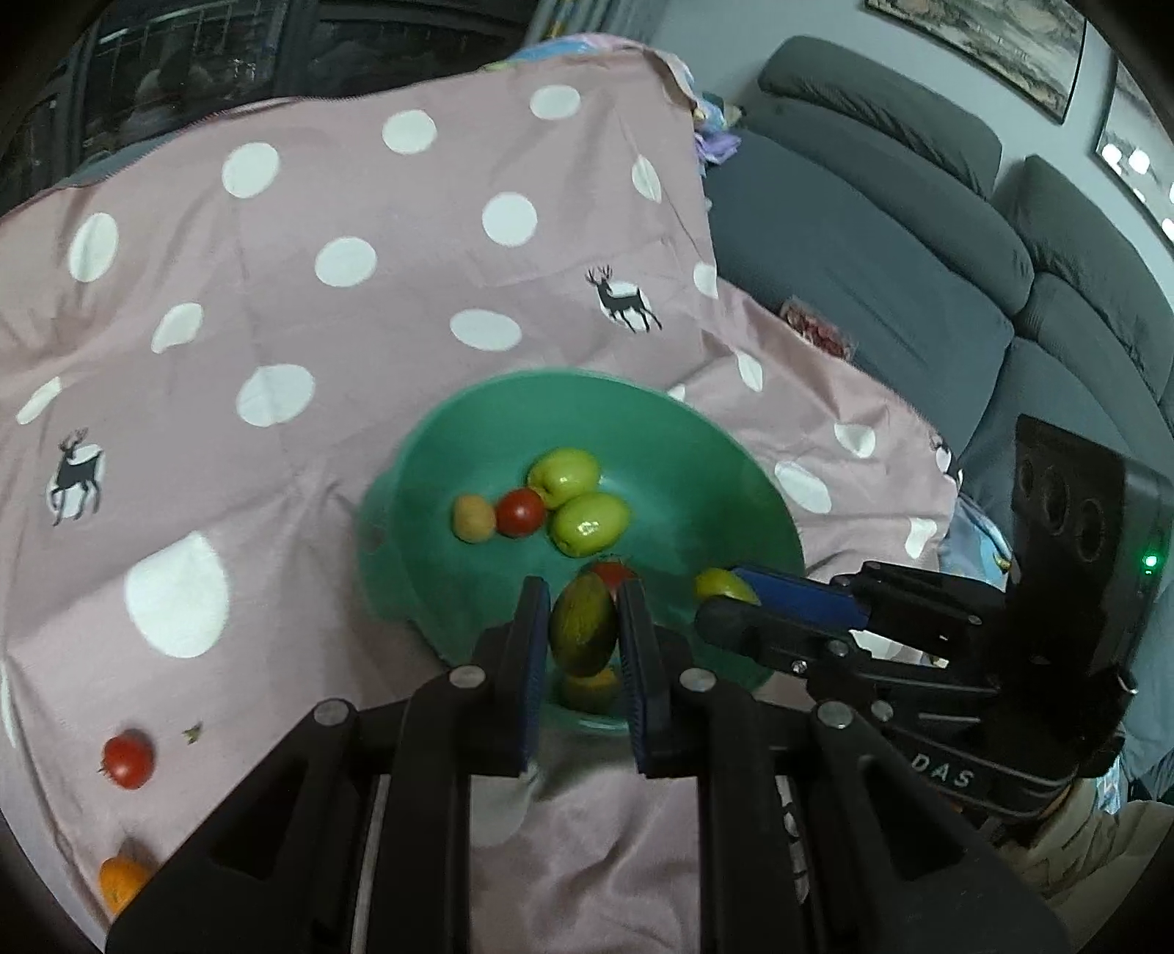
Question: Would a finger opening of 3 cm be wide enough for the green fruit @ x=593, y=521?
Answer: No

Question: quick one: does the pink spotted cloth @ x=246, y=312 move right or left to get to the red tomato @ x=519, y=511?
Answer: Right

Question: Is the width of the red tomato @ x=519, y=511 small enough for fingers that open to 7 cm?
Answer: Yes

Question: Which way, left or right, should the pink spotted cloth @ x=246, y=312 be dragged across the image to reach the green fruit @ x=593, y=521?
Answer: Right

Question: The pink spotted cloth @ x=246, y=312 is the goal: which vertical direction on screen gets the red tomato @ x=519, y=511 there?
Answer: Up

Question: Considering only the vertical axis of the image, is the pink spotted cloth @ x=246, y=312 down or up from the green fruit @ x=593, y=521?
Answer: Up

